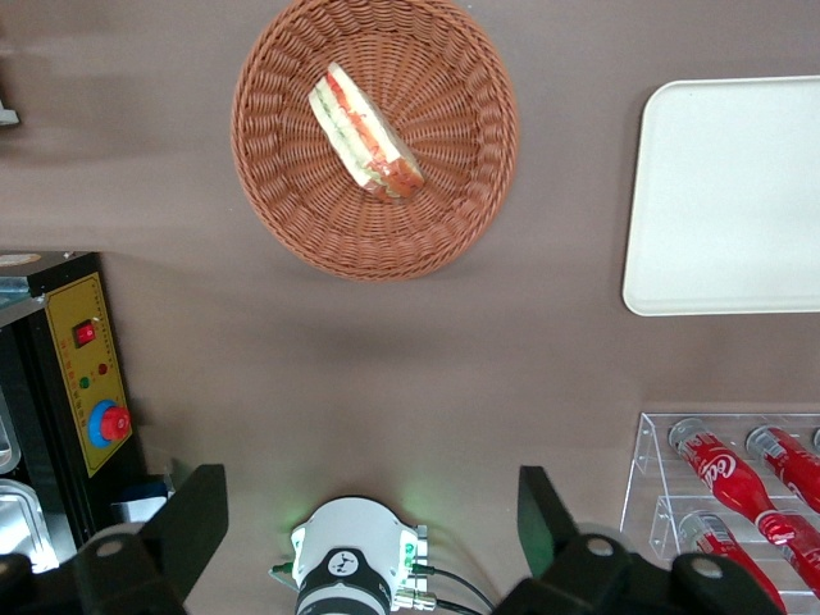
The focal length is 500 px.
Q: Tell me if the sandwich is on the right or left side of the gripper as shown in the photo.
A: left
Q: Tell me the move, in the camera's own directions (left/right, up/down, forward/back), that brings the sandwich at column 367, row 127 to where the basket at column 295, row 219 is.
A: left 90 mm / down 66 mm / forward 102 mm
